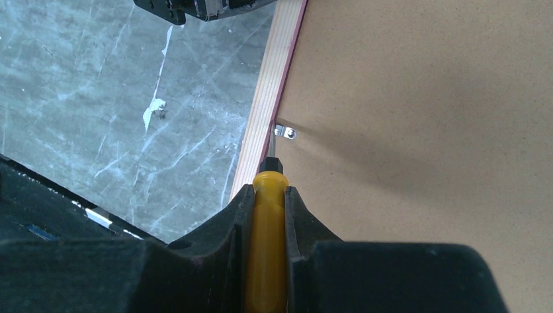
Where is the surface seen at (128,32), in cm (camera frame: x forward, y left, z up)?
(22.0, 11.3, 9.5)

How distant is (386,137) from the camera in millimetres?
189

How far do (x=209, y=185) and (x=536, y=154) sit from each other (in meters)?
0.232

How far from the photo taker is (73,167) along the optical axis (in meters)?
0.278

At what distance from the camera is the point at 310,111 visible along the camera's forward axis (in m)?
0.197

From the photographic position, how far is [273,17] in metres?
0.180

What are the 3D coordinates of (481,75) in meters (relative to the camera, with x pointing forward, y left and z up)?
(0.164, -0.120, 0.048)

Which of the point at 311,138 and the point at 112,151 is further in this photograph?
the point at 112,151

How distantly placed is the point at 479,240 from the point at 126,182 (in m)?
0.293

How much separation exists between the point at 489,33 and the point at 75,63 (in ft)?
0.982

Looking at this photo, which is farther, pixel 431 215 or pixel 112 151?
pixel 112 151

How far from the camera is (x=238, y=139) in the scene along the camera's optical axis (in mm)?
227

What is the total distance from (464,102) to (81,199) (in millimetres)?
345

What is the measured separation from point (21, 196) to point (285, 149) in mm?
297

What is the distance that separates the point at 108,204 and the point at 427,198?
11.20 inches

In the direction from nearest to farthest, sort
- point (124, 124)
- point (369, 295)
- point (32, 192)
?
point (369, 295)
point (124, 124)
point (32, 192)

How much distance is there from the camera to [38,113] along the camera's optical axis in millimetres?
267

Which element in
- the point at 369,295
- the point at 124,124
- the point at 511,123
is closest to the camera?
the point at 369,295

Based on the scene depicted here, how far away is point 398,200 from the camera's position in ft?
0.660

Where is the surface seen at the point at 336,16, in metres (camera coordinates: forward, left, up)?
(0.174, -0.037, 0.085)

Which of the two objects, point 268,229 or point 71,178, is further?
point 71,178

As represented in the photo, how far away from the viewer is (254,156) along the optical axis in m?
0.208

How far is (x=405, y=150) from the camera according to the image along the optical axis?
0.620 feet
